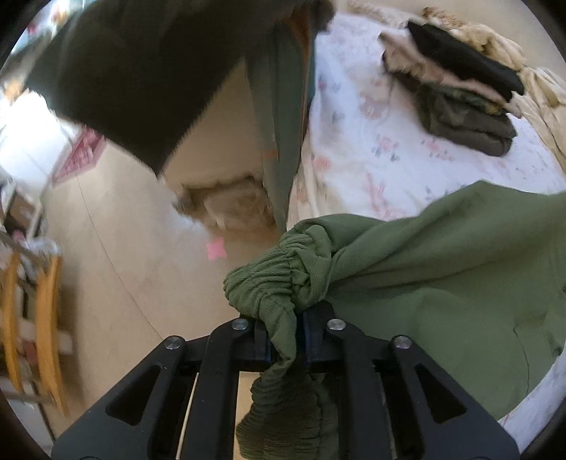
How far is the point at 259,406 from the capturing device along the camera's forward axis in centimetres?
7.8

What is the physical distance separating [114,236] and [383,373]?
1.04 m

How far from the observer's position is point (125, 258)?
69.6 centimetres

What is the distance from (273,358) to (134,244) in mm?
878

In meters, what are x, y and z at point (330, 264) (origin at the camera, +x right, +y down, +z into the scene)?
(0.023, 0.018, 0.105)

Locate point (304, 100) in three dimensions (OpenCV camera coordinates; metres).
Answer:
(0.024, -0.152, 0.229)

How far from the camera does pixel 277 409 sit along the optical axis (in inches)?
3.12

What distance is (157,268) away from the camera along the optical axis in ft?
2.21

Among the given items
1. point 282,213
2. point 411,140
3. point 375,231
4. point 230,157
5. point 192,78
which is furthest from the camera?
point 230,157

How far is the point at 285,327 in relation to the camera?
79 mm

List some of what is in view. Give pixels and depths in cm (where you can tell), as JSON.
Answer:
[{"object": "gathered elastic waistband", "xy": [279, 276], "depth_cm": 9.3}, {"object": "floral sheet", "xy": [371, 142], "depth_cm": 23.1}, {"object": "dark garment", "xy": [142, 71], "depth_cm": 17.6}, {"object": "wooden chair", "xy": [47, 318]}, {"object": "green pants", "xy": [442, 283], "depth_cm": 12.5}]

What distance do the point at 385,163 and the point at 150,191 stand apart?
927 millimetres

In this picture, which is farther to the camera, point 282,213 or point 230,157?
point 230,157

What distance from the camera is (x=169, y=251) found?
0.70m

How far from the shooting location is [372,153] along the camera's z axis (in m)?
0.22

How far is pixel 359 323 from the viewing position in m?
0.12

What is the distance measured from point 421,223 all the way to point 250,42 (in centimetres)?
19.3
